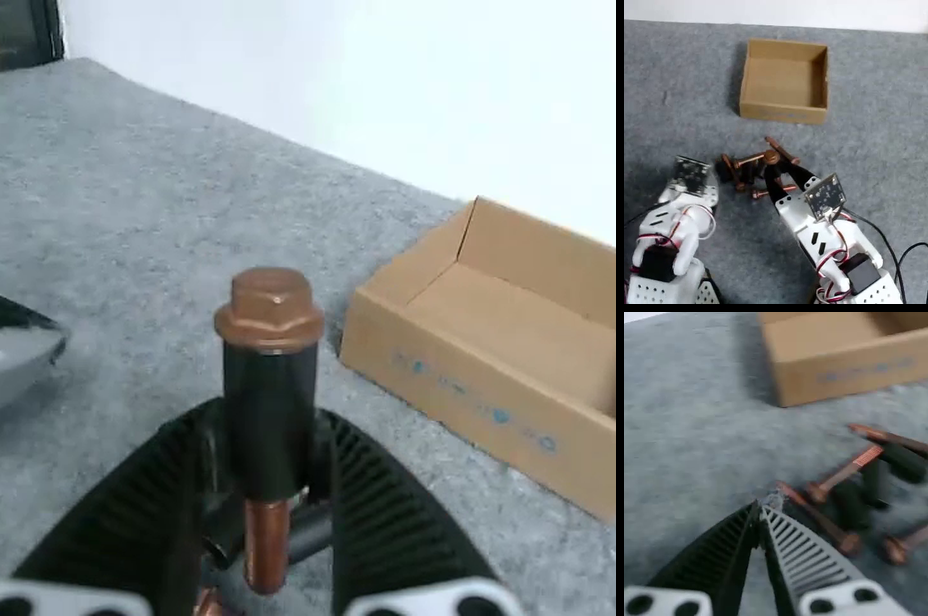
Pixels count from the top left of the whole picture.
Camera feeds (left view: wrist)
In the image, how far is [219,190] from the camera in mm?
476

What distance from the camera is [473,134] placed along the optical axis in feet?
1.515

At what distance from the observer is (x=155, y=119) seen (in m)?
0.589

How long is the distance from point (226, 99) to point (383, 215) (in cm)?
23.6

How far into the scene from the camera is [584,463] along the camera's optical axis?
25.2cm

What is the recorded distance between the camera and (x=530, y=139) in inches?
17.30

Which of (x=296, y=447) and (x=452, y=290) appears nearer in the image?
(x=296, y=447)

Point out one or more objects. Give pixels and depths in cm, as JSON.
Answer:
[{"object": "bolt", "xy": [270, 308], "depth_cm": 10.8}]

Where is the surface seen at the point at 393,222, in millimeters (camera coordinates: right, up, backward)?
(67, 67, -455)

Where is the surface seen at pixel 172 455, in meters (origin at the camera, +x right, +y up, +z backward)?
(-0.025, -0.027, -0.107)

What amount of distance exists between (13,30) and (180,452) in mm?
726

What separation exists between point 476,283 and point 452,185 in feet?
0.427

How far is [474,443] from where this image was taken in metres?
0.287

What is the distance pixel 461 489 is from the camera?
0.875 feet

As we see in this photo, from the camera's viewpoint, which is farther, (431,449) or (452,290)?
(452,290)

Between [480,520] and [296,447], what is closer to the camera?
[296,447]

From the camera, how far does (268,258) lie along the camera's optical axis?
0.403 metres

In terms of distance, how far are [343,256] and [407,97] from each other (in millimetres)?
160
